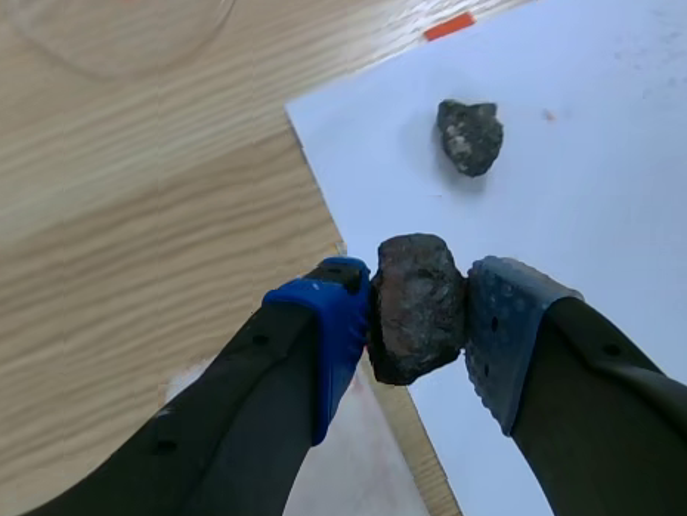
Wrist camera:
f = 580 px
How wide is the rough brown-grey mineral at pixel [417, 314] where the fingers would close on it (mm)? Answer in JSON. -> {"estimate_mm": 21}
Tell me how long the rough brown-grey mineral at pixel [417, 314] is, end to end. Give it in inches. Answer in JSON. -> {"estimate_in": 1.3}
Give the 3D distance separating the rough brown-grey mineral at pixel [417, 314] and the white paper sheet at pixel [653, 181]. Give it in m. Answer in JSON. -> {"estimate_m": 0.133}
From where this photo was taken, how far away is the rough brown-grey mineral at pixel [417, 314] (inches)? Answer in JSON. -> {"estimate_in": 5.0}
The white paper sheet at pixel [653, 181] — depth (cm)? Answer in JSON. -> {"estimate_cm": 20.9}
